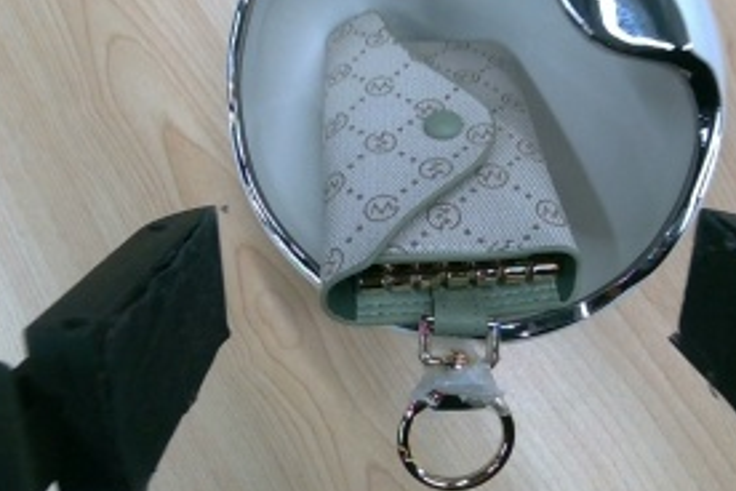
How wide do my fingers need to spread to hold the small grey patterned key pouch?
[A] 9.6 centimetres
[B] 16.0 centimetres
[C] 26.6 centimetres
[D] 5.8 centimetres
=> [D]
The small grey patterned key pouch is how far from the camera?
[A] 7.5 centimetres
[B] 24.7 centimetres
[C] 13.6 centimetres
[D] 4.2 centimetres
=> [C]
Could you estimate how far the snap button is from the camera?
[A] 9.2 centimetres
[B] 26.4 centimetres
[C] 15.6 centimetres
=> [C]
